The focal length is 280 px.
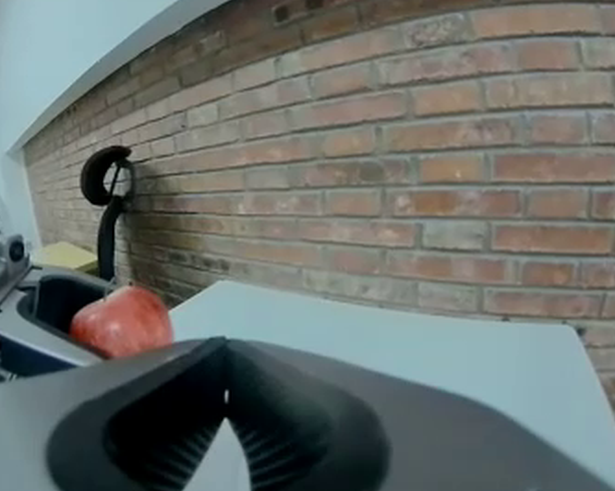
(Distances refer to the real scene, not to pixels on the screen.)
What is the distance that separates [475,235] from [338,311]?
28.8cm

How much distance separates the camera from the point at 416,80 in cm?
41.6

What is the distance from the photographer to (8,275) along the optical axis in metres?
0.133

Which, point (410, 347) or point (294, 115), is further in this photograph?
point (294, 115)

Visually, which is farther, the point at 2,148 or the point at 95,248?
the point at 2,148

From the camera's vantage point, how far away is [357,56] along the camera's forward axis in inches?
17.11

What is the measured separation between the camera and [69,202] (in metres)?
1.056

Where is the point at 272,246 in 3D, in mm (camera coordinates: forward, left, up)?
(634, 79, -3)

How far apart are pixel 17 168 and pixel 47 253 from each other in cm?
102.3

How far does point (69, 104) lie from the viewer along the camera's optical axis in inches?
29.95

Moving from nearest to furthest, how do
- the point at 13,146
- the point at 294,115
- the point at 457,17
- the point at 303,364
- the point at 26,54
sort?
1. the point at 303,364
2. the point at 457,17
3. the point at 294,115
4. the point at 26,54
5. the point at 13,146

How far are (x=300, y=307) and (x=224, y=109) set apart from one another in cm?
47.4

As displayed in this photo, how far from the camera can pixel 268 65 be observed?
496 mm

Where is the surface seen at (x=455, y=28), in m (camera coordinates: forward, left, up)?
(0.361, -0.257, 0.331)

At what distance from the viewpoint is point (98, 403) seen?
55mm

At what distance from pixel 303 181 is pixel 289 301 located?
262 mm

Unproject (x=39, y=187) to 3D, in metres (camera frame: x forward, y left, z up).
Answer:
(1.240, 1.688, 0.329)

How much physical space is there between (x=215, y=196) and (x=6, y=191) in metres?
1.989

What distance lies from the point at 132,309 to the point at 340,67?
0.500 metres

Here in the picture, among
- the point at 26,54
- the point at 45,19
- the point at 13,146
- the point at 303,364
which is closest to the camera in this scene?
the point at 303,364

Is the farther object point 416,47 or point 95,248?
point 95,248

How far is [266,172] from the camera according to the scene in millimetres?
580

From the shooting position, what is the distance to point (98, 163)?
1.710ft
